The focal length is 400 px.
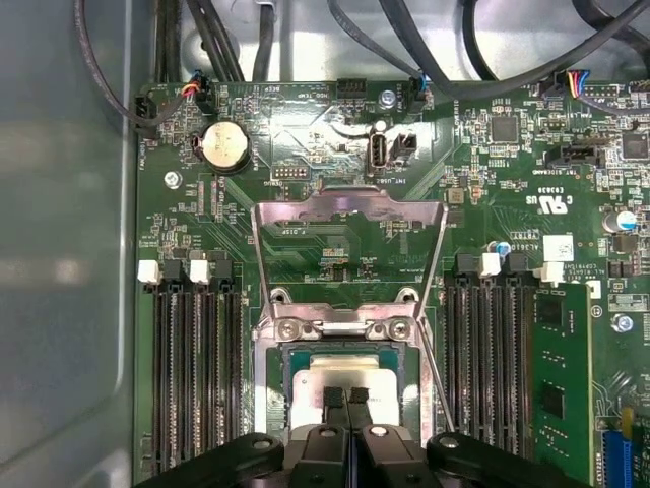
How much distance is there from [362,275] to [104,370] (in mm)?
110

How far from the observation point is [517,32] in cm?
19.3

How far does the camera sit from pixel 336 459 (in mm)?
93

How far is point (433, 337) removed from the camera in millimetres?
172

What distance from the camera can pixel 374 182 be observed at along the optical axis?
17.4cm

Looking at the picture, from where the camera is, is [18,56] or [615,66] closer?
[18,56]

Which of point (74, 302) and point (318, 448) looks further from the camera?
point (74, 302)

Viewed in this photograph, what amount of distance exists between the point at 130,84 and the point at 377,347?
15.4 cm

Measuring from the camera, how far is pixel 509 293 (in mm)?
169

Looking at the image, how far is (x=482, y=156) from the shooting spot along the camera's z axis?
0.177m

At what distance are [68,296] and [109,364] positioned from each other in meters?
0.038

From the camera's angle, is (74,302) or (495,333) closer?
(74,302)

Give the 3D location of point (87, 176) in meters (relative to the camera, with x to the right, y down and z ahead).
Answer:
(-0.086, -0.026, 0.146)

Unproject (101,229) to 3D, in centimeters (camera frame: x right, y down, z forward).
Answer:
(-8.6, -0.7, 15.5)

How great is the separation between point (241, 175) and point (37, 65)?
0.079 metres

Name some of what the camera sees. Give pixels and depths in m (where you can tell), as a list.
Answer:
- cpu cover (350, 209): 0.167 m
- thin wire locking lever (437, 378)

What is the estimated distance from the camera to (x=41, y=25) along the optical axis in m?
0.122

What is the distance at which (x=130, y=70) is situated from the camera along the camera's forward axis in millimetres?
173
